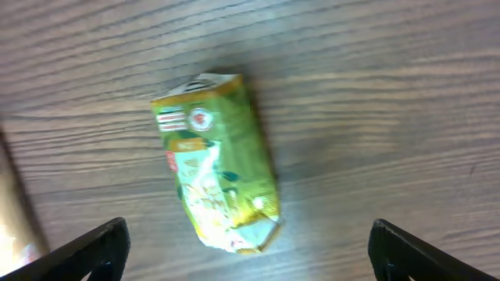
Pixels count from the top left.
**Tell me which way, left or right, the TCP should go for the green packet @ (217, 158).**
Easy: left.

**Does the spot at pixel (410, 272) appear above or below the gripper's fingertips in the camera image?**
The spot at pixel (410, 272) appears below the gripper's fingertips in the camera image.

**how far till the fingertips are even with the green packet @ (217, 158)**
70 millimeters in the pointing direction.

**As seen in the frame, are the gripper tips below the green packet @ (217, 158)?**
Yes.

